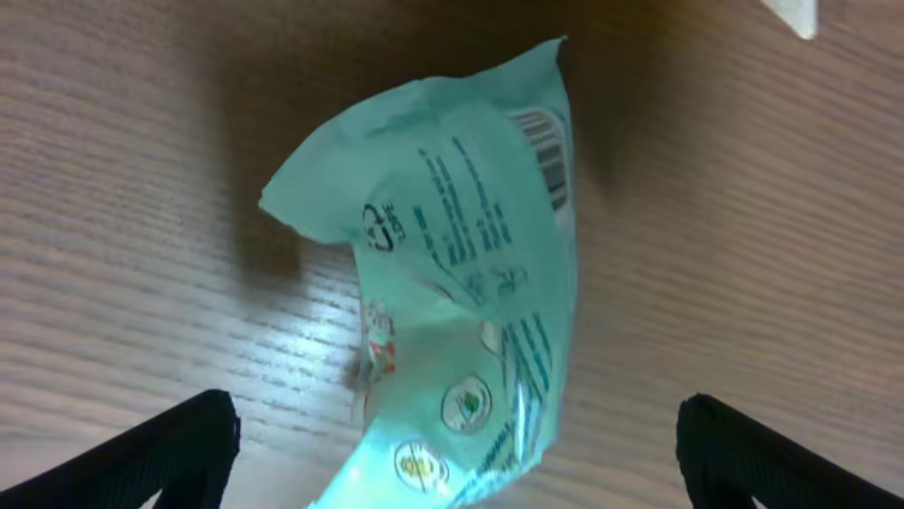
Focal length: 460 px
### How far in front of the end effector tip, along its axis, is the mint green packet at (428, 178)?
18 millimeters or so.

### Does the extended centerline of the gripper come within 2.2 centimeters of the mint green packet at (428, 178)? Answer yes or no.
no

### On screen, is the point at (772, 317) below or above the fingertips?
In the picture, the point at (772, 317) is above the fingertips.

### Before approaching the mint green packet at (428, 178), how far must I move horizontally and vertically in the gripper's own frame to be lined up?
It's 4 millimeters left and 46 millimeters up.

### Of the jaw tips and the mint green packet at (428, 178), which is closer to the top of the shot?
The mint green packet at (428, 178) is nearer the top of the shot than the jaw tips.

